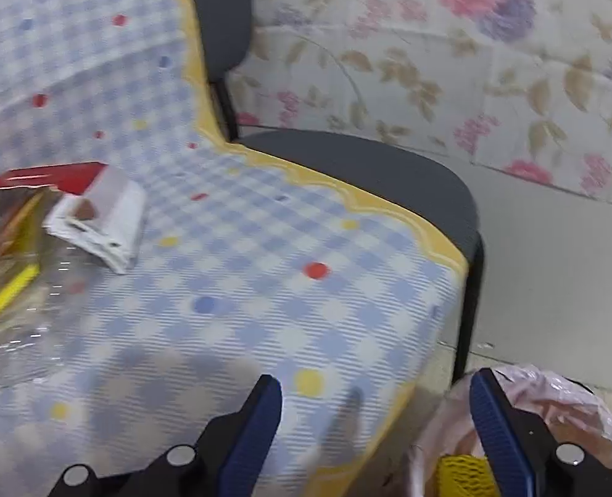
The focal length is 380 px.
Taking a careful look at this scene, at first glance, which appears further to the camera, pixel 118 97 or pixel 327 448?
pixel 118 97

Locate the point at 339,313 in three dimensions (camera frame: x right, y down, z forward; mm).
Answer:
(19, 37, 214)

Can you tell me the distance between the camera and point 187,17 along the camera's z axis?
404 millimetres

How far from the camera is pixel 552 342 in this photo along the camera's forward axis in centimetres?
60.7

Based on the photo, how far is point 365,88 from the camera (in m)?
0.546

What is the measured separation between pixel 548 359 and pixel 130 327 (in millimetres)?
751

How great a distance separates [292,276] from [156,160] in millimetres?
301

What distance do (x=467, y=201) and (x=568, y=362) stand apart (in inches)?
21.63

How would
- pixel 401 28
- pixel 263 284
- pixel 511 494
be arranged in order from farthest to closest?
pixel 401 28 → pixel 263 284 → pixel 511 494

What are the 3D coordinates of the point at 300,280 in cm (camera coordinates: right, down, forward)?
(-0.3, 2.0, 23.5)

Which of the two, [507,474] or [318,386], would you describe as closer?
[507,474]

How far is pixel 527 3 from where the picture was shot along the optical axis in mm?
358

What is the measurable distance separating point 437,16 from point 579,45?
0.197 m

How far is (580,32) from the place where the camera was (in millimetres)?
340

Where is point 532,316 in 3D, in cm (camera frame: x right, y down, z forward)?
(41.4, 11.9, 60.2)

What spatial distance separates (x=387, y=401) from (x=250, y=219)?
0.174m

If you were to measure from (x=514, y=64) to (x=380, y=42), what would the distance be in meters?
0.192

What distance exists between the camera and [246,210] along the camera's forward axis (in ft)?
1.036

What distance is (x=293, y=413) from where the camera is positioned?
0.177 meters

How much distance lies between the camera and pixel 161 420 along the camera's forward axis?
0.524 feet

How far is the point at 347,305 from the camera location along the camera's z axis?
218 millimetres

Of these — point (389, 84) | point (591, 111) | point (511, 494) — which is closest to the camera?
point (511, 494)

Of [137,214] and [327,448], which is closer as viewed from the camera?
[327,448]
